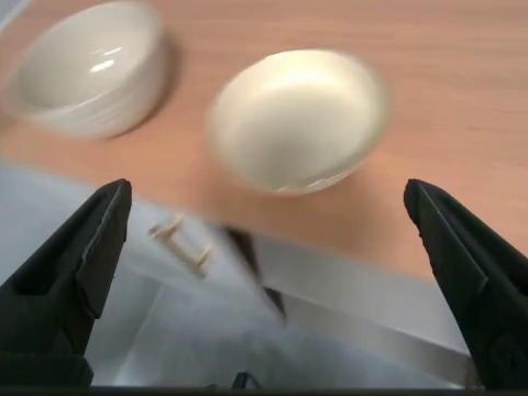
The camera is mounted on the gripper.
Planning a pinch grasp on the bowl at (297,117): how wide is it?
15 centimeters
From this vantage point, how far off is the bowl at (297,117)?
31 centimeters
